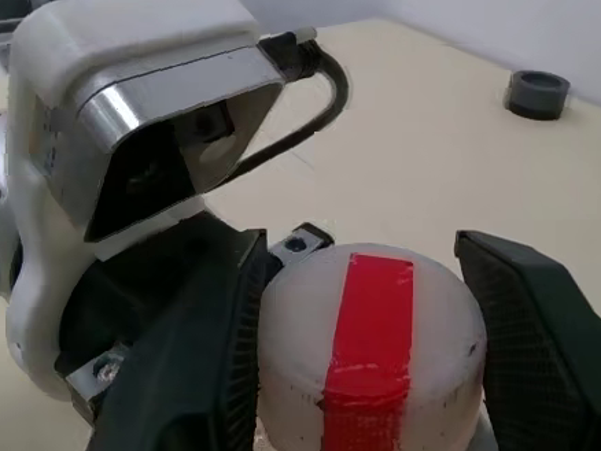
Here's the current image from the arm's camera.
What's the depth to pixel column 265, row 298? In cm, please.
Approximately 9.2 centimeters.
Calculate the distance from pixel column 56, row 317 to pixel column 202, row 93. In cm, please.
That's roughly 7.7 centimeters.
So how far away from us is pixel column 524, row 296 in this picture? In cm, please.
The camera is 7.4 centimeters from pixel column 524, row 296.
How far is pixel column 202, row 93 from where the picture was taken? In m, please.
Close to 0.093 meters.
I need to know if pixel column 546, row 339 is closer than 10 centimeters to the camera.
yes
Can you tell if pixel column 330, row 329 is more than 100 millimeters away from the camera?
no
